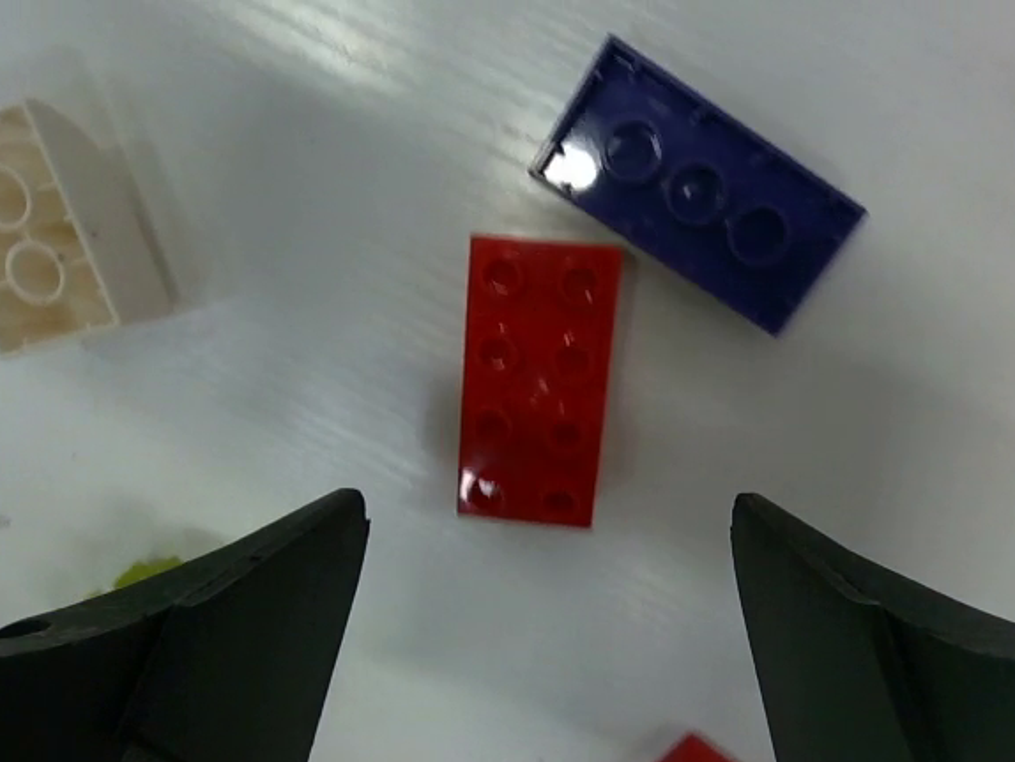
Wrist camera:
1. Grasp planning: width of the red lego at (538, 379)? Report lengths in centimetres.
Approx. 3.1 centimetres
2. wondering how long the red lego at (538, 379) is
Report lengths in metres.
Approx. 0.061 metres
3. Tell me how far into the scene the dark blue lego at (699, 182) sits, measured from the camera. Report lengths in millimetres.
Approx. 145 millimetres
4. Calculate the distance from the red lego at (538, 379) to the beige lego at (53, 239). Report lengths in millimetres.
Approx. 107 millimetres
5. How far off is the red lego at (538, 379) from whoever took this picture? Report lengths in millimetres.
Approx. 149 millimetres
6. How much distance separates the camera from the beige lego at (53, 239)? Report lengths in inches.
Approx. 5.7 inches
